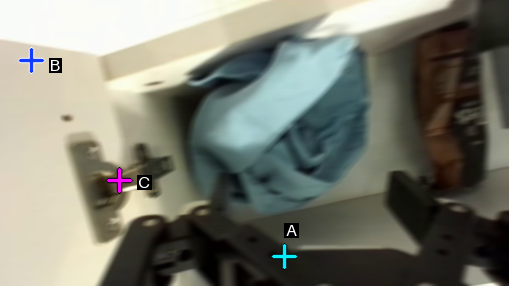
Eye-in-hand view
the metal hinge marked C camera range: 20 cm
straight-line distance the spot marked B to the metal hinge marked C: 9 cm
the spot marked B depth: 16 cm
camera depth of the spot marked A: 8 cm
